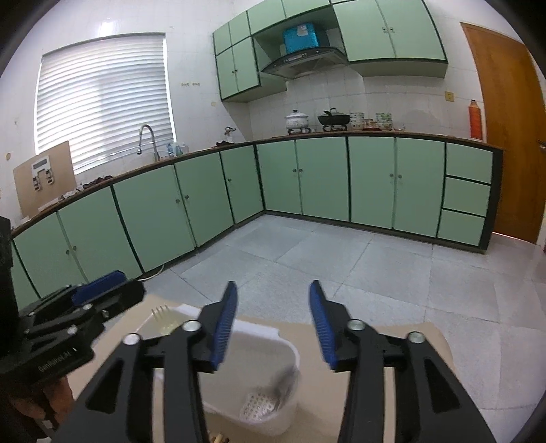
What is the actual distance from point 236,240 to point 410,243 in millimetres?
1397

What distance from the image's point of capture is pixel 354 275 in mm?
1119

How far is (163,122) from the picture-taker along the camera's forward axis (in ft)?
5.39

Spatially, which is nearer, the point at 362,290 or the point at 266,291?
the point at 362,290

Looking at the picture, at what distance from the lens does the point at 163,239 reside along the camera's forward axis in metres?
1.38

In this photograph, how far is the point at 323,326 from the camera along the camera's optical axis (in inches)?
3.28

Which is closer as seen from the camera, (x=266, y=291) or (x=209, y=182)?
(x=266, y=291)

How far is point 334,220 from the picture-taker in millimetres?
1753

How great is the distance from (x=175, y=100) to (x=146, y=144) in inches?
22.52

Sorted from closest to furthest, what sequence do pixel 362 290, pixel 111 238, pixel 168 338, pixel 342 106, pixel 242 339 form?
pixel 168 338 < pixel 242 339 < pixel 362 290 < pixel 111 238 < pixel 342 106

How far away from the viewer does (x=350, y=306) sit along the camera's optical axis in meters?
0.92

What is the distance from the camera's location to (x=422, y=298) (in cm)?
83.8

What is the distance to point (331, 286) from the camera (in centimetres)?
107.9

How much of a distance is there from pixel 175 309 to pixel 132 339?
133 millimetres

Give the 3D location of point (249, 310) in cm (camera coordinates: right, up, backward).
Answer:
(-11.6, -39.3, -99.9)

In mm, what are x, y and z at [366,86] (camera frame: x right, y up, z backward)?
(867, 1354, -1458)

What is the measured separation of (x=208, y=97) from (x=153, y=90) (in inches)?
26.48

